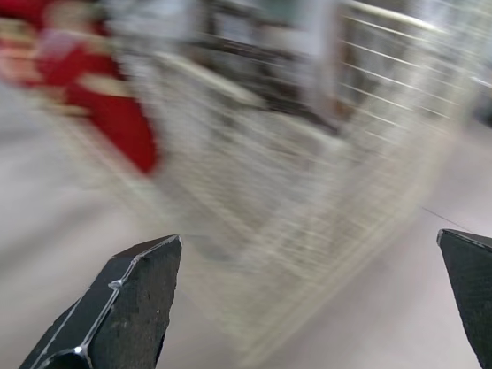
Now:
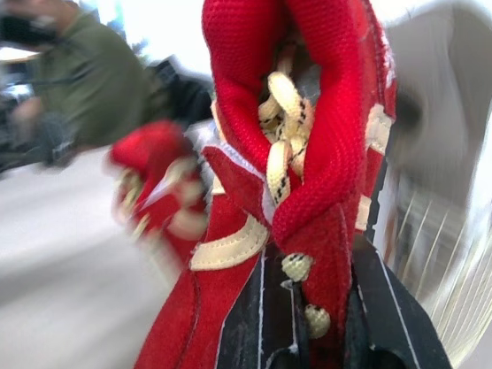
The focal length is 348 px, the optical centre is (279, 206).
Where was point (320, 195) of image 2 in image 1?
moved
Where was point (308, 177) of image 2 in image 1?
moved
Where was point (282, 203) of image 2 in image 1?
moved
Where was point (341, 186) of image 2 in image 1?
moved
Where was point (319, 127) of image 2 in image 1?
moved
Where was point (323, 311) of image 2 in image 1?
moved
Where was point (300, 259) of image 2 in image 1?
moved
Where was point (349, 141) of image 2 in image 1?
moved
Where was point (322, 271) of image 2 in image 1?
moved
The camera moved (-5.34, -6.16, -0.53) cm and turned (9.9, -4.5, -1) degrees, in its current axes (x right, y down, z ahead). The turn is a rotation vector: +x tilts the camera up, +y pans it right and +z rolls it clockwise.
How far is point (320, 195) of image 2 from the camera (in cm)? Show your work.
In image 1: it moved, so can't triangulate
Estimated depth ≈ 6.2 cm
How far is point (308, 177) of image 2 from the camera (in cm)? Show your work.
In image 1: it moved, so can't triangulate
Estimated depth ≈ 6.7 cm
